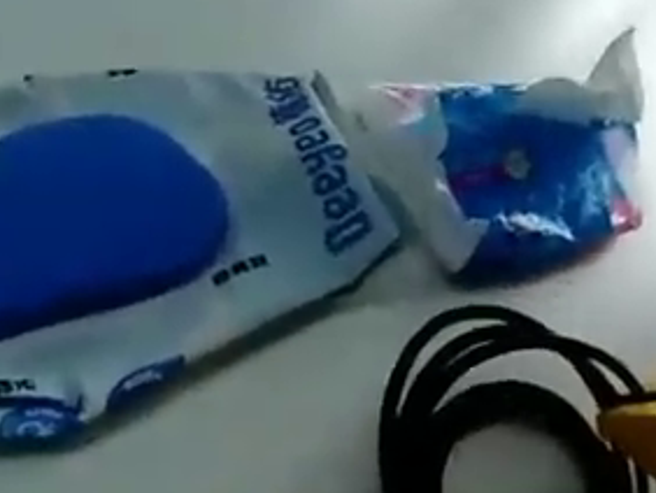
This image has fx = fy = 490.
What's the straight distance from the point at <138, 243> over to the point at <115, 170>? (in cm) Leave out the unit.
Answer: 3.2
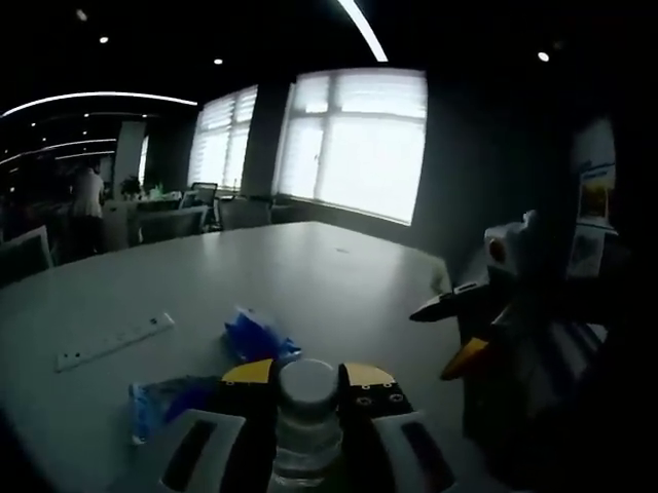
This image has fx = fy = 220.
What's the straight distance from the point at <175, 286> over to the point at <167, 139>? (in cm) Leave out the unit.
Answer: 512.7
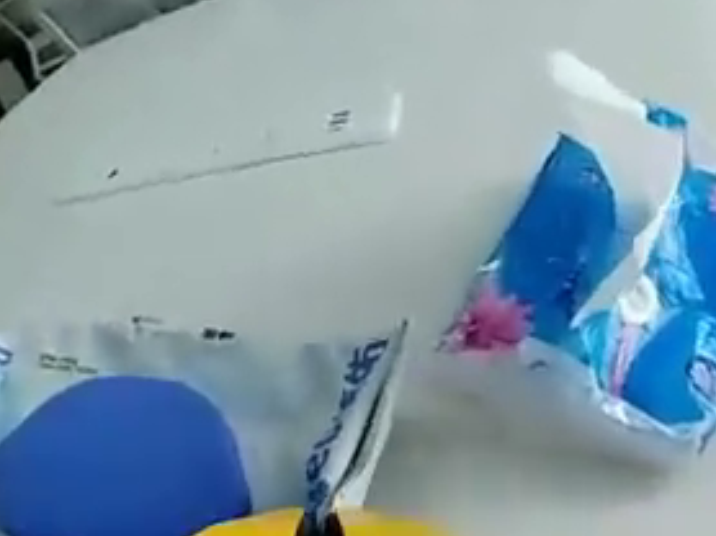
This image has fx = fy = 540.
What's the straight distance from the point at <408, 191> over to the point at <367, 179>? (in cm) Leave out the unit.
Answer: 3.1
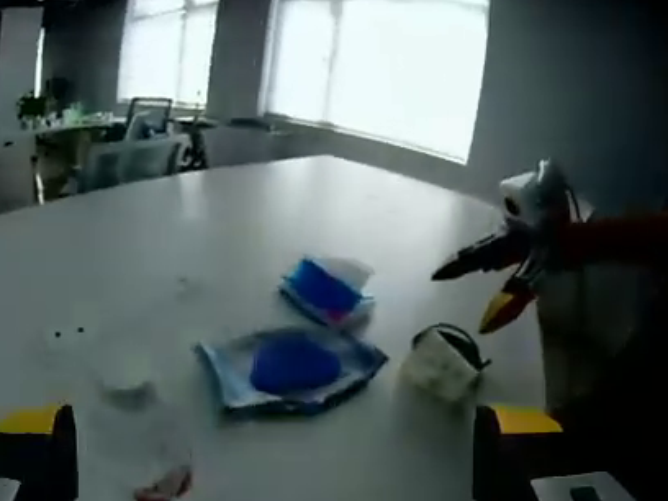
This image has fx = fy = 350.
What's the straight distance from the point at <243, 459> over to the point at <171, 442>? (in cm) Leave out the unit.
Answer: 7.3
